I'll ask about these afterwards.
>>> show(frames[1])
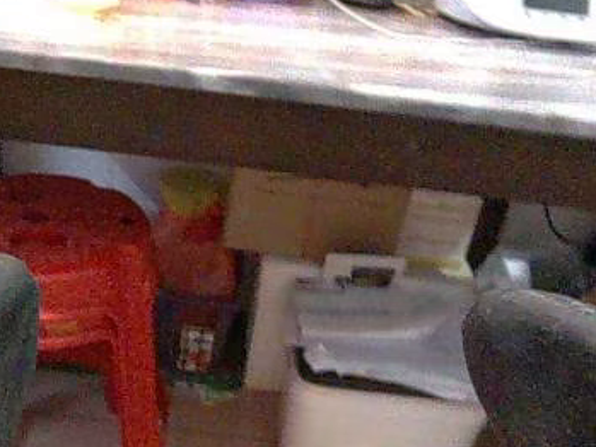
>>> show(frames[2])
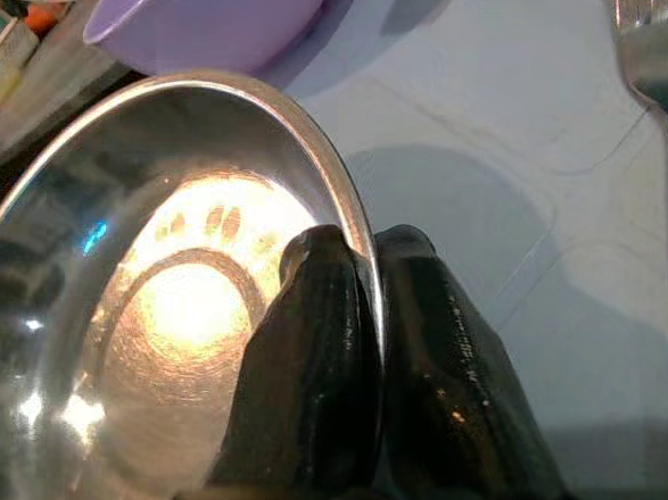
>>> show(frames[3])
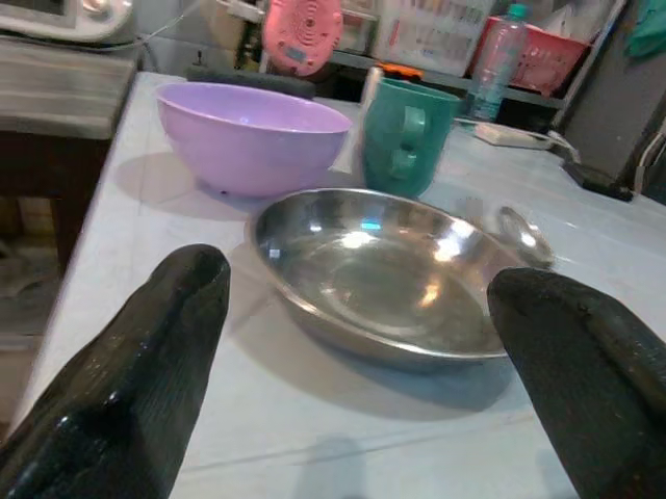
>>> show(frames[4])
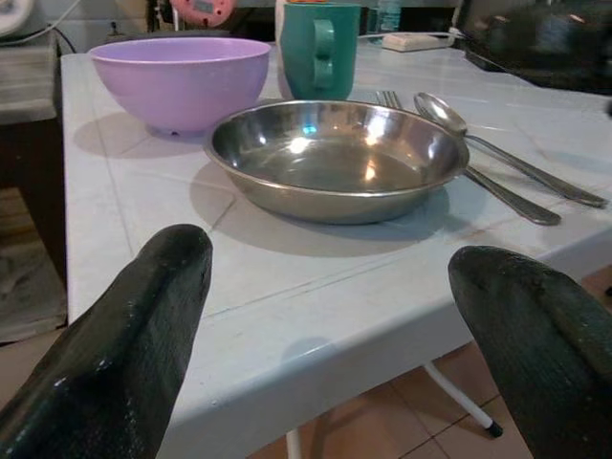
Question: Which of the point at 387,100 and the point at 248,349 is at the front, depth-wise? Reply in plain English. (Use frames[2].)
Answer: Looking at the point at 387,100 and the point at 248,349, the camera sits closer to the point at 248,349.

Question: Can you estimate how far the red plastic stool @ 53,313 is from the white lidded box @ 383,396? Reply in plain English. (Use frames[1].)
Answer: The segment joining the white lidded box @ 383,396 and the red plastic stool @ 53,313 has a length of 48.4 cm.

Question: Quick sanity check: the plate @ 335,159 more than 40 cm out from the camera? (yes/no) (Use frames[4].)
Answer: no

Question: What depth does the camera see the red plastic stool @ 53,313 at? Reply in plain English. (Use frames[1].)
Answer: Looking through the camera, the red plastic stool @ 53,313 is about 72.5 cm away.

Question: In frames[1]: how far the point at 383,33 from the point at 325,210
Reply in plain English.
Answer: Taking depth into account, the point at 383,33 and the point at 325,210 are 33.7 cm apart.

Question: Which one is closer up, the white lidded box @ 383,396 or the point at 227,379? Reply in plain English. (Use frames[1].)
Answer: From the camera's viewpoint, the closer of the white lidded box @ 383,396 and the point at 227,379 is the white lidded box @ 383,396.

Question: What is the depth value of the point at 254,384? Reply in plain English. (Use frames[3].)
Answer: From where the picture was taken, the point at 254,384 is about 16.3 cm away.

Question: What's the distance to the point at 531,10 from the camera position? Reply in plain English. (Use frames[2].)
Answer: The depth of the point at 531,10 is 14.3 cm.

